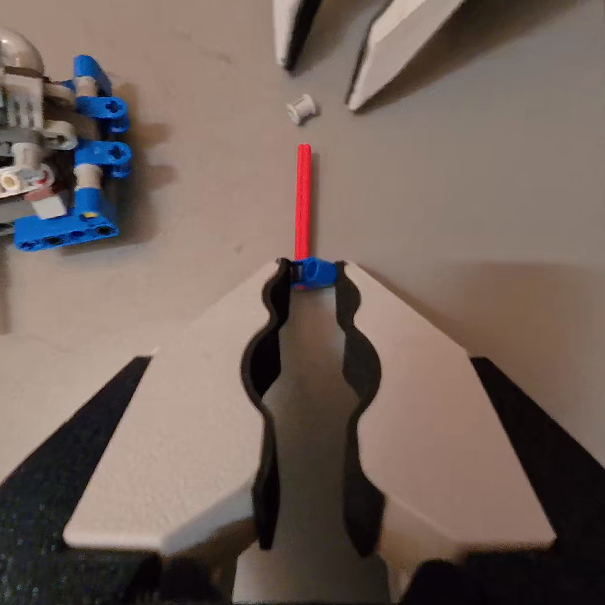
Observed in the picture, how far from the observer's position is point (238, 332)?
10.4cm

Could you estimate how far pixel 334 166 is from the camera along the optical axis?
0.17 metres

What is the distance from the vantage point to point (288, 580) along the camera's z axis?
14.2 cm

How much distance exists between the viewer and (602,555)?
6.0 cm

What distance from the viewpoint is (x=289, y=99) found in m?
0.17
